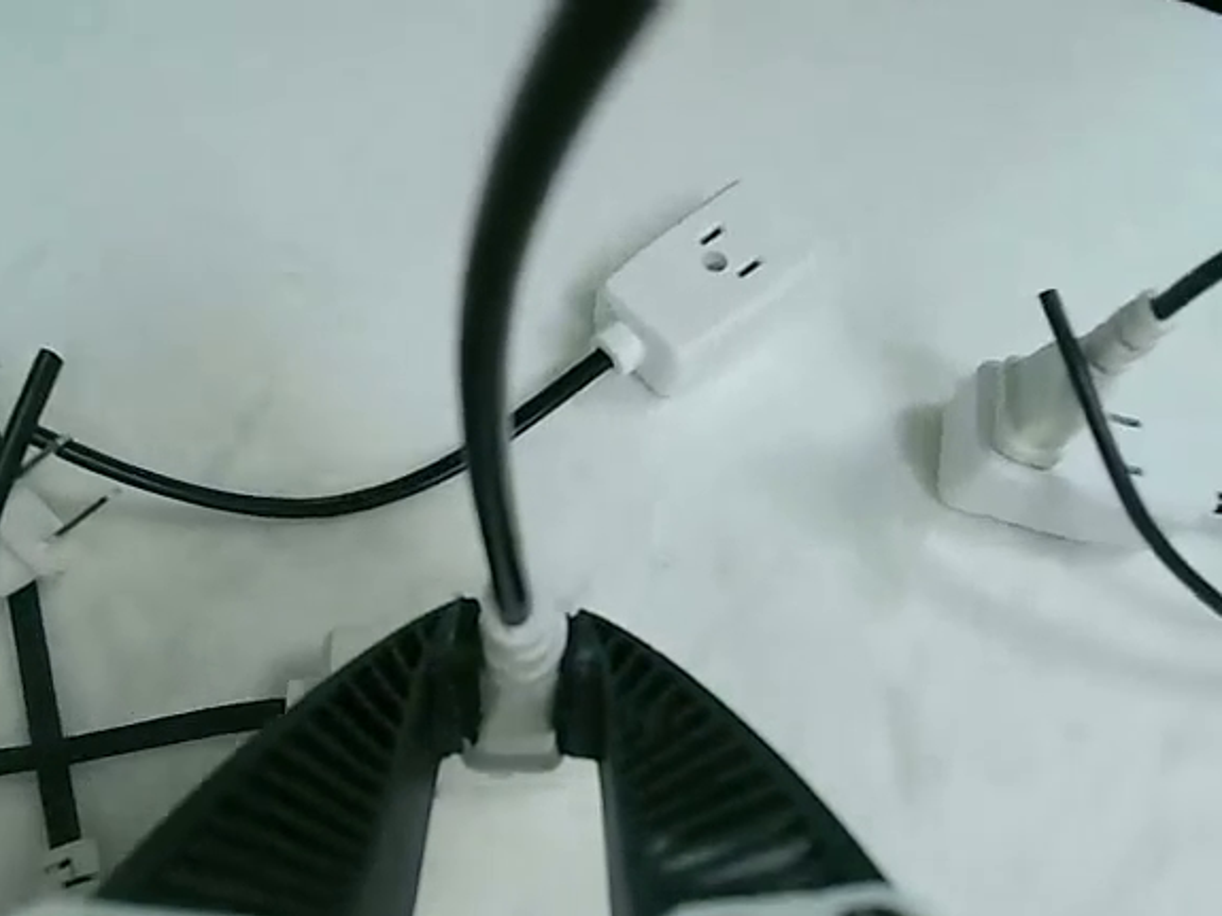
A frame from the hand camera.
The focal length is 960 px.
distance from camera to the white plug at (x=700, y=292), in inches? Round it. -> 9 inches.
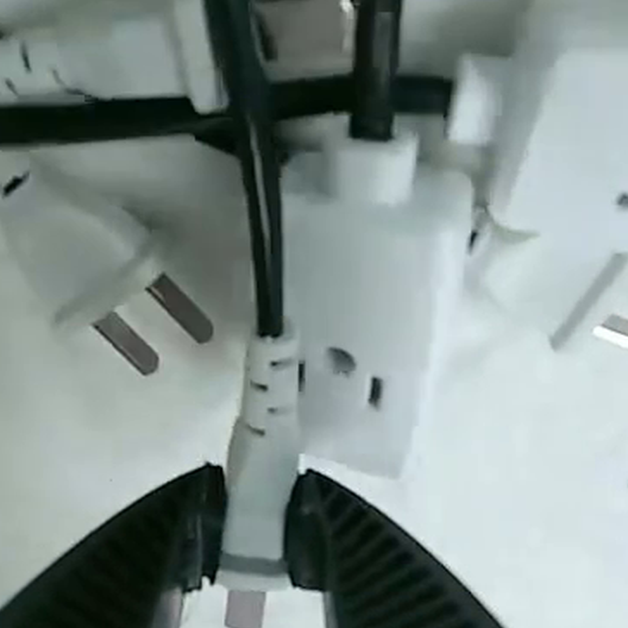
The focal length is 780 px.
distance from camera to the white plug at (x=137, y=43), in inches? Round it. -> 4 inches.
